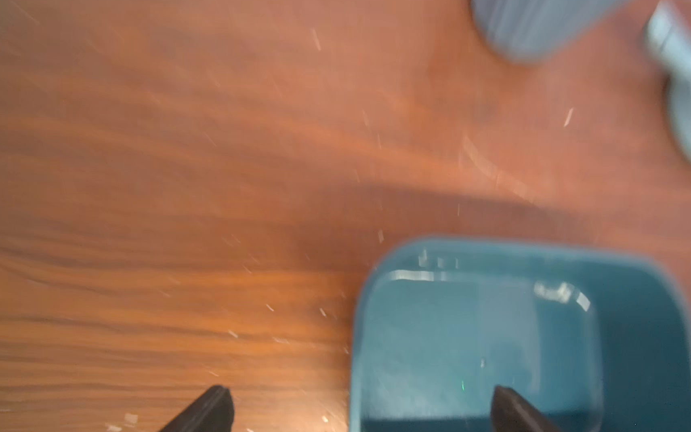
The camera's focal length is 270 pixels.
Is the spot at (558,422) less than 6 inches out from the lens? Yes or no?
No
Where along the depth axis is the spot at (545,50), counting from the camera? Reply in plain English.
I'd say 10.3 inches.
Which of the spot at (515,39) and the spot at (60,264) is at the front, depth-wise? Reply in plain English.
It's the spot at (60,264).
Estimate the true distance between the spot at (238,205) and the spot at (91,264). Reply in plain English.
Best guess: 4.0 inches.
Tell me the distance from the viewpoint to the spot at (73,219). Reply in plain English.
About 7.7 inches.
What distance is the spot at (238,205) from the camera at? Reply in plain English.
Somewhere near 8.4 inches.
